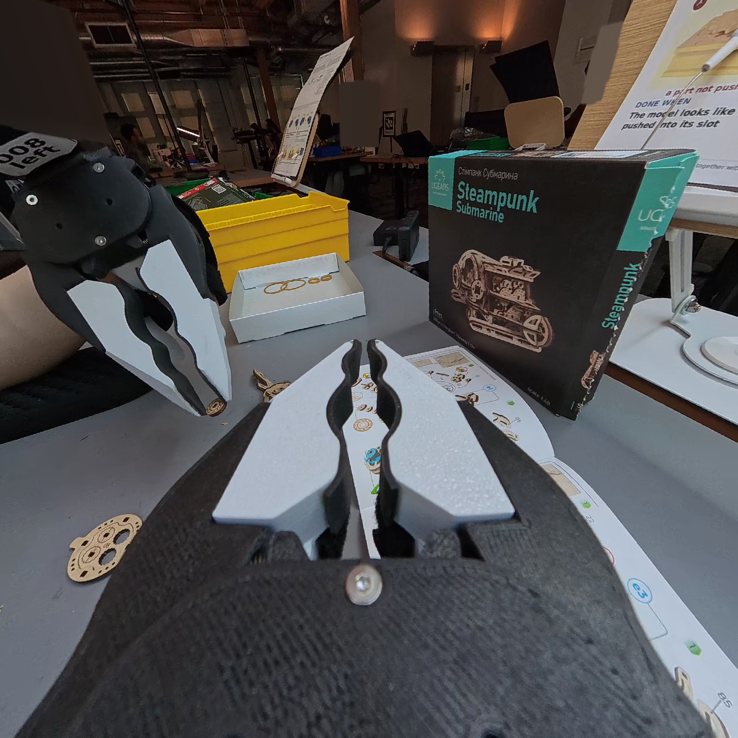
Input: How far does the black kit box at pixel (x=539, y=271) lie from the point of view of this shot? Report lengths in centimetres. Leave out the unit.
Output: 21.6
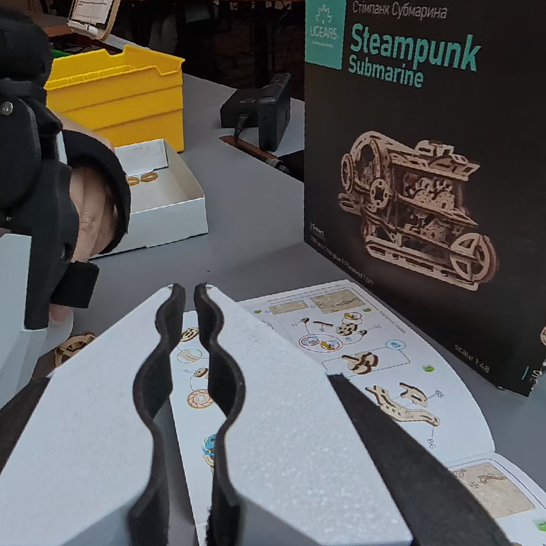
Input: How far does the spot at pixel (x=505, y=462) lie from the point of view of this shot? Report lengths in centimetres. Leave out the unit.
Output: 21.3
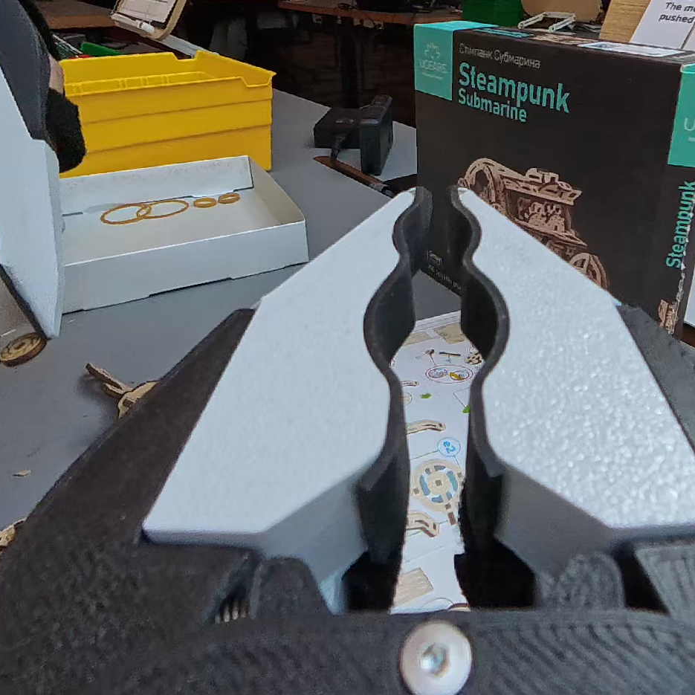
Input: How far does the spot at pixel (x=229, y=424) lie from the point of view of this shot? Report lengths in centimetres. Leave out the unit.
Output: 8.3
